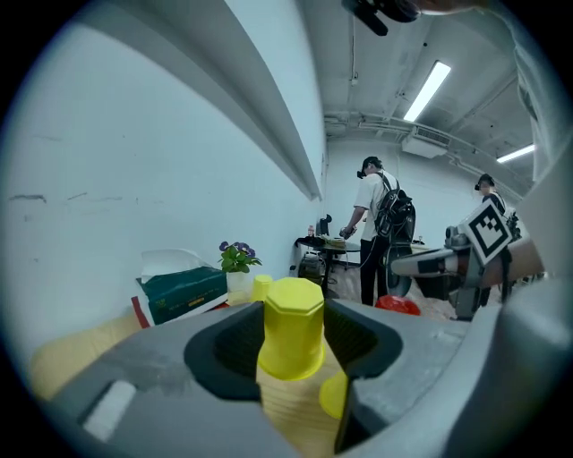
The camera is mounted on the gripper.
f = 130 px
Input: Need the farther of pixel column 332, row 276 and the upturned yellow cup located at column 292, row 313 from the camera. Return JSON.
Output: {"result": "pixel column 332, row 276"}
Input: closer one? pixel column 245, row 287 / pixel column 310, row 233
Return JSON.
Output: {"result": "pixel column 245, row 287"}
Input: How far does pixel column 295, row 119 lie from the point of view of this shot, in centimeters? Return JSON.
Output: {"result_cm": 60.8}
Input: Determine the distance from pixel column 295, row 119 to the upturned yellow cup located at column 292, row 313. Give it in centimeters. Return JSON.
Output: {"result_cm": 85.7}
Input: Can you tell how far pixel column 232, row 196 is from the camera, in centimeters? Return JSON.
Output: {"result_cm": 51.1}
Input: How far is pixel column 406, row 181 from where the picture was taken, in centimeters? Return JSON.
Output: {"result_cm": 243.9}
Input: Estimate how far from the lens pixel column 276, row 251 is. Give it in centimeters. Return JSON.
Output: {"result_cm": 104.7}
